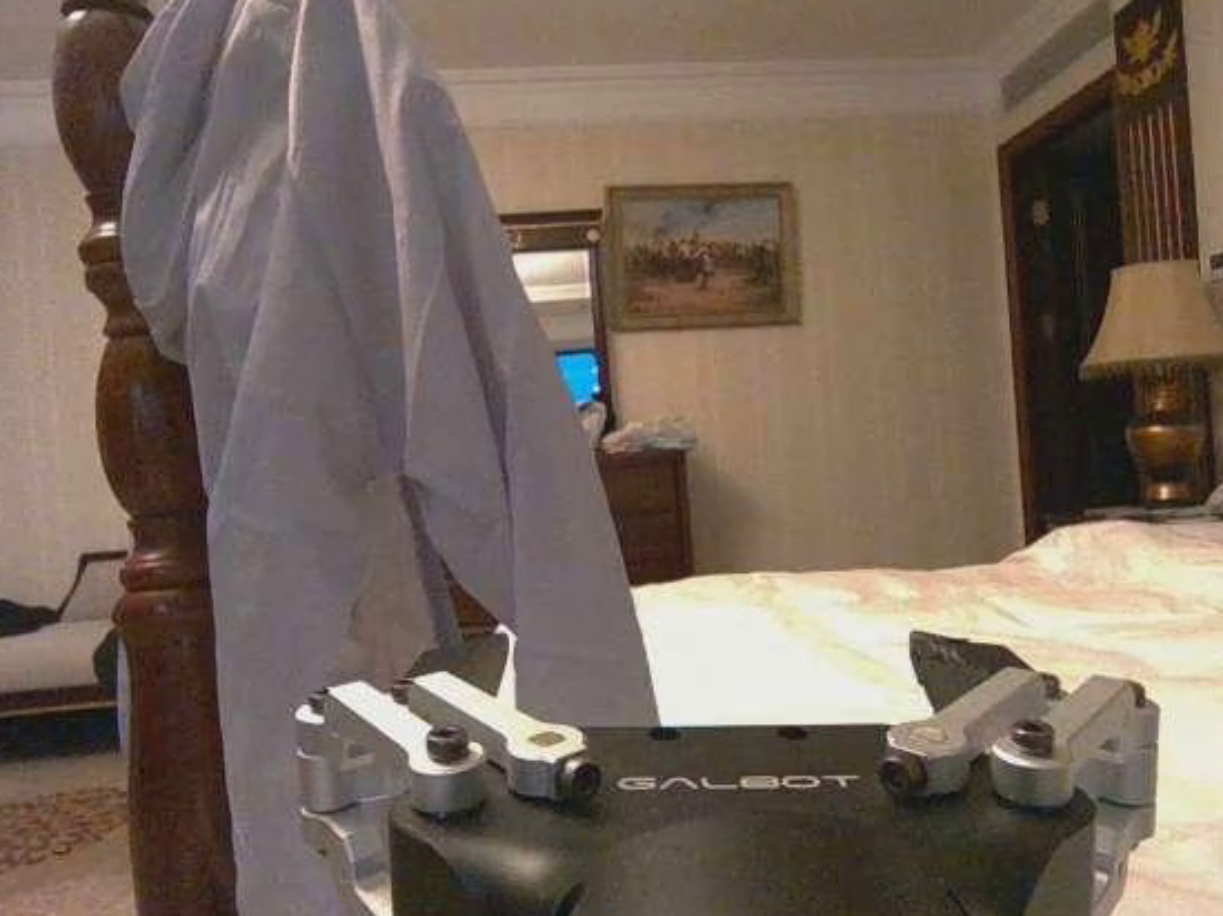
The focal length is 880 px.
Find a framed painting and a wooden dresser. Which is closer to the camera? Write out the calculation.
Framed painting: pixel (697, 254), depth: about 381.2 cm
Wooden dresser: pixel (648, 494), depth: about 327.5 cm
Comparison: 327.5 < 381.2
Closer to the camera: wooden dresser
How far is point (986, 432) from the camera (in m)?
3.973
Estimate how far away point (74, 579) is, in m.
3.517
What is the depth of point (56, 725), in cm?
330.9
